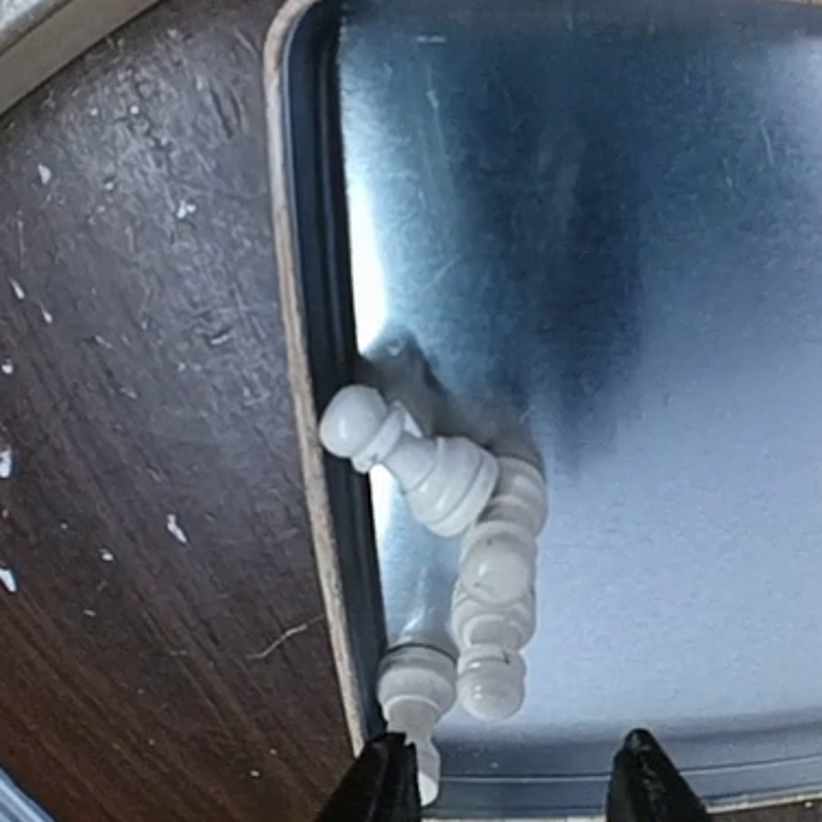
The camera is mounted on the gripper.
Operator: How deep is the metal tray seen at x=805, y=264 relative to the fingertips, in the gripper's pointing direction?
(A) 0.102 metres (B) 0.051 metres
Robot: B
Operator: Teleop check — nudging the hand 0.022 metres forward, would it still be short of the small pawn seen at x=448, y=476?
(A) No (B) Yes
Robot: B
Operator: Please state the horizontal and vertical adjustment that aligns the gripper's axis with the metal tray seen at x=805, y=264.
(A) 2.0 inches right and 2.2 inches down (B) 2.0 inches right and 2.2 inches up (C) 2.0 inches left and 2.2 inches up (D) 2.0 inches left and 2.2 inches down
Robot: B
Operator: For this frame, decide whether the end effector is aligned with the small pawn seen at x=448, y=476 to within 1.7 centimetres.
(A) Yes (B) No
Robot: B
